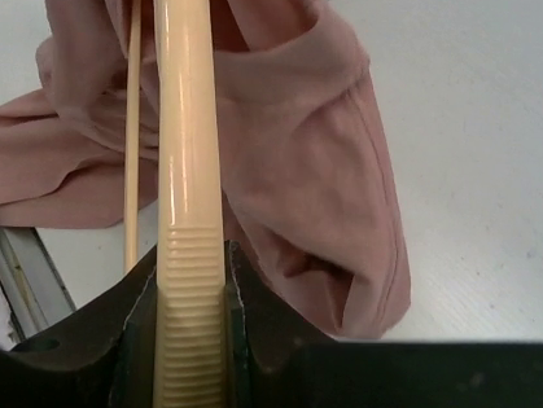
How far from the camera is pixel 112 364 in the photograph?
2.48 inches

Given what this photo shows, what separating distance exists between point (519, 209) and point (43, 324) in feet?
1.182

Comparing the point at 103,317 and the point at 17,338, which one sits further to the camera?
the point at 17,338

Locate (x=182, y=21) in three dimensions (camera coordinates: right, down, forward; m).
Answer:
(-0.022, -0.044, 0.121)

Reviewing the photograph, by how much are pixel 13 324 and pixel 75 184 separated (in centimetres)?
12.0

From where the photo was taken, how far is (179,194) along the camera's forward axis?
107 millimetres

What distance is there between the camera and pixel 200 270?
10.4cm

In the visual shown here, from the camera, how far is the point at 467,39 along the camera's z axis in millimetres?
469

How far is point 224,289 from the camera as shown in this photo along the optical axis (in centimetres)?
10.5

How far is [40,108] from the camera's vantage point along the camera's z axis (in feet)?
1.408

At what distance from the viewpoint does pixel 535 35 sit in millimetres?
466

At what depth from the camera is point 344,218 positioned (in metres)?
0.207

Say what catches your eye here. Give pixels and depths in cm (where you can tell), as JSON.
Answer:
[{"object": "t-shirt", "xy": [310, 136], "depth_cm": 20.0}, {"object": "hanger", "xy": [188, 71]}]

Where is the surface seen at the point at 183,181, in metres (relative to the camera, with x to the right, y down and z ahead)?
(-0.019, -0.005, 0.108)

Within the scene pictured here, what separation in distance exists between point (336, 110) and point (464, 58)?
0.312 metres

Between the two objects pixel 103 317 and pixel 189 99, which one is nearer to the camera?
pixel 103 317

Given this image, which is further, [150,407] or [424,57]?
[424,57]

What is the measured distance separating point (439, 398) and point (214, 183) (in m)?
0.082
